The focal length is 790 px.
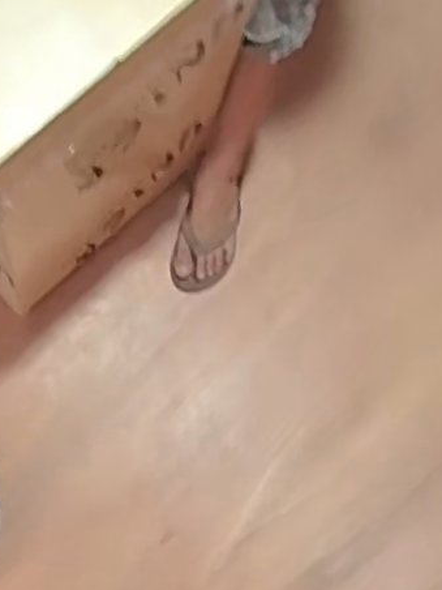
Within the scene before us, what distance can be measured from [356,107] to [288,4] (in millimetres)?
460

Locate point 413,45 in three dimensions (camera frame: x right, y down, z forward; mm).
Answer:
(349, -450, 1650)

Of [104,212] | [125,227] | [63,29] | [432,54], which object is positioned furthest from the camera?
[432,54]

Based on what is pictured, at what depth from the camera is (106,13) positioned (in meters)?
0.875

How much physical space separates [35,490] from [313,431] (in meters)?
0.500

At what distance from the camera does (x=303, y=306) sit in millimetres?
1448

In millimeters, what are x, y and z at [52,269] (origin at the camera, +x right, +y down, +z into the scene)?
(-283, -42, 1329)

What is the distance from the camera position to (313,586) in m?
1.347

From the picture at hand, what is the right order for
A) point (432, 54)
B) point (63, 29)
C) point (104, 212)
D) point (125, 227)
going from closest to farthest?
point (63, 29)
point (104, 212)
point (125, 227)
point (432, 54)

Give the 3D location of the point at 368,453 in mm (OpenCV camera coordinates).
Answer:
(261, 284, 1421)

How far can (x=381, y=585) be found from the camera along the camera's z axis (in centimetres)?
137.0

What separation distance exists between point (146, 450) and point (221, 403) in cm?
15.5

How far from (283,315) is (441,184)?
0.401m

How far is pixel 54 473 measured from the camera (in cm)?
131.4

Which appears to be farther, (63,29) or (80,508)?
(80,508)

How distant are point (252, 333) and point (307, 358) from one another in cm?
10.6

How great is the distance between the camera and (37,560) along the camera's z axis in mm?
1262

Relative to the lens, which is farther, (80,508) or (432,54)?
(432,54)

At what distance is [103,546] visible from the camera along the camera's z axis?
1297 mm

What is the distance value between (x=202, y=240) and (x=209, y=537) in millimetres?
518

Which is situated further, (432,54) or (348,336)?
(432,54)

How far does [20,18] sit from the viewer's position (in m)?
0.862

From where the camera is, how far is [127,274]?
4.629 feet
